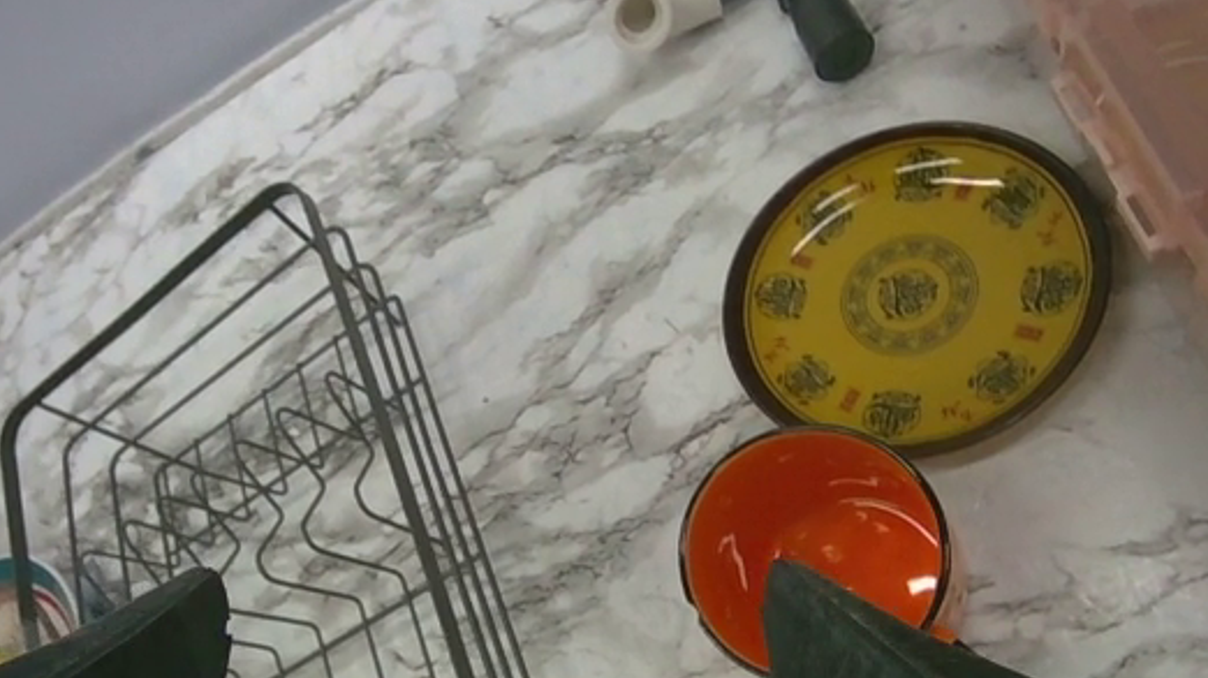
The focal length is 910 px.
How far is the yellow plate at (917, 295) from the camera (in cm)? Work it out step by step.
Actual size: about 14.9 cm
Edges: (744, 241), (1098, 325)
Size in pixels = sqrt((1098 - 744)^2 + (325 - 241)^2) = 364 px
Distance from the camera = focal length * actual size / size in pixels = 910 * 14.9 / 364 = 37.2 cm
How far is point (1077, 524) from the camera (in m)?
0.335
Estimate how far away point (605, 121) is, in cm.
50.3
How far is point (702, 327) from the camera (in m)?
0.438
